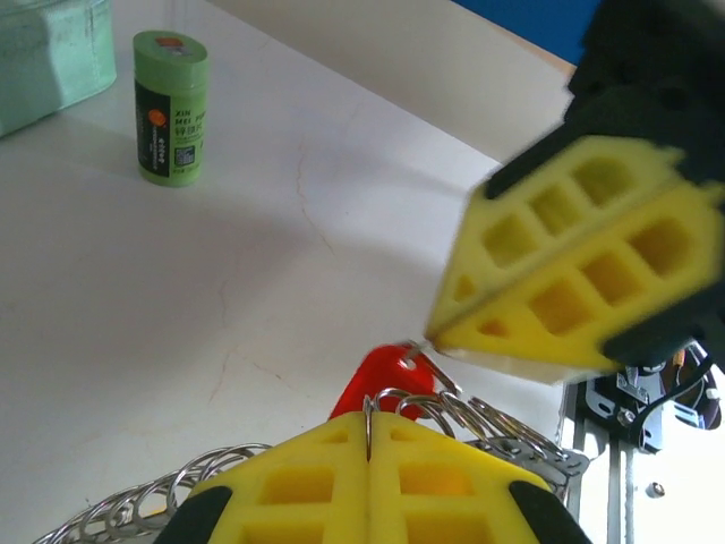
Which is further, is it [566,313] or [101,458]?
[101,458]

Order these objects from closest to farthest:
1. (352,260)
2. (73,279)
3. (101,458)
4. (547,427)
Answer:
1. (101,458)
2. (73,279)
3. (547,427)
4. (352,260)

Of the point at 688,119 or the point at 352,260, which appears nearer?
the point at 688,119

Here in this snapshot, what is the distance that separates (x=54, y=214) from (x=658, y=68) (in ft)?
1.177

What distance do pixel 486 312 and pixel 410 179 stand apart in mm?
412

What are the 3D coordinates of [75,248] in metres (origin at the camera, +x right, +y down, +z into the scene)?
(-0.197, -0.015, 0.302)

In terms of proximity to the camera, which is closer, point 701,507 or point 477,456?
point 477,456

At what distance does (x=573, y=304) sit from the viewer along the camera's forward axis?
0.096 meters

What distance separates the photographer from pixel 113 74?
430 mm

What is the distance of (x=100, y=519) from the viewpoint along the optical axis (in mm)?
205

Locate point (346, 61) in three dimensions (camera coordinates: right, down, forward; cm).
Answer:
(-2.7, -33.0, 69.8)

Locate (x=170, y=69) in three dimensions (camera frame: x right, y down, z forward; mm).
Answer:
(-131, -137, 301)

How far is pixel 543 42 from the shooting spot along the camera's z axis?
577mm

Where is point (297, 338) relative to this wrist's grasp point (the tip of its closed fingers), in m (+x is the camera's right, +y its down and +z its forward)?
(-0.047, 0.012, 0.218)

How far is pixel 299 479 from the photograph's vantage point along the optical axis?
0.072 m

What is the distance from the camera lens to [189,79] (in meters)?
0.311

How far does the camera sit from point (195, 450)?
0.242 m

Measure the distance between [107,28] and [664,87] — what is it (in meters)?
0.455

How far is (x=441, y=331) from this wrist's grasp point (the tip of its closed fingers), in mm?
29

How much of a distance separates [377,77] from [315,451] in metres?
0.700

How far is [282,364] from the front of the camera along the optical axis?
295mm

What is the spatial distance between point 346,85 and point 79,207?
0.394 meters

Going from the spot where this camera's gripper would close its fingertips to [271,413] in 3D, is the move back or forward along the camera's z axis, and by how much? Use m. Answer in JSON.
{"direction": "forward", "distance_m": 0.176}

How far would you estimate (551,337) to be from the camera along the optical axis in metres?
0.095

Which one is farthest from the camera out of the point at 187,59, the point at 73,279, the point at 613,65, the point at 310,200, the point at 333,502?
the point at 310,200

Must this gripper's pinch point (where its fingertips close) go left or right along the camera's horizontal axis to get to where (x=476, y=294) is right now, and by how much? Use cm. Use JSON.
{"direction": "right", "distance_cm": 2.4}

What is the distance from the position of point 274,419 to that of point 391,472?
0.708 ft
